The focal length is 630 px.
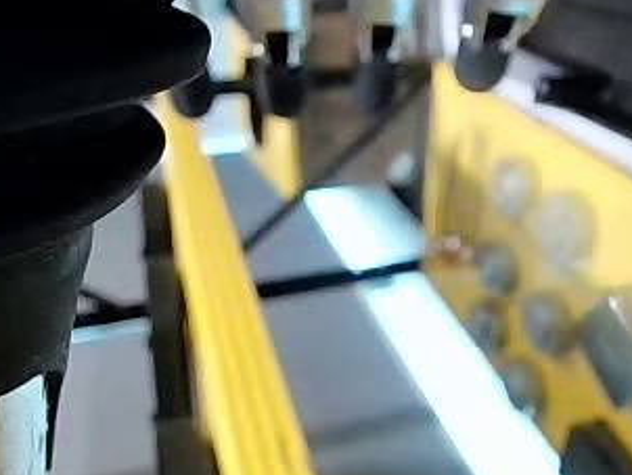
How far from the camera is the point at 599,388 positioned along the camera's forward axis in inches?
31.85

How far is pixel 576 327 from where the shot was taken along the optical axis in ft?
2.536

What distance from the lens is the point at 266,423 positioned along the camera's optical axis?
1.524ft

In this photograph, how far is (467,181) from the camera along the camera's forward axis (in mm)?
1046

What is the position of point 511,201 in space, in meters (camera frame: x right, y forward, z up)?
(0.282, 0.927, 0.052)

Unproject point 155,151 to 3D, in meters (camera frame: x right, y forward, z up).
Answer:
(-0.019, 0.074, 0.010)

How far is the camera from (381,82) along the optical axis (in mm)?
189

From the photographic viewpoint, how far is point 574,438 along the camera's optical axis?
82.7 centimetres

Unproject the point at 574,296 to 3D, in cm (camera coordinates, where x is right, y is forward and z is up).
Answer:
(32.8, 83.0, -7.3)

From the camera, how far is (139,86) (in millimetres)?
63

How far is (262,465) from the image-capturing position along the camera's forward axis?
429mm

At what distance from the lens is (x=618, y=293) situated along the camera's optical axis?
2.351 feet
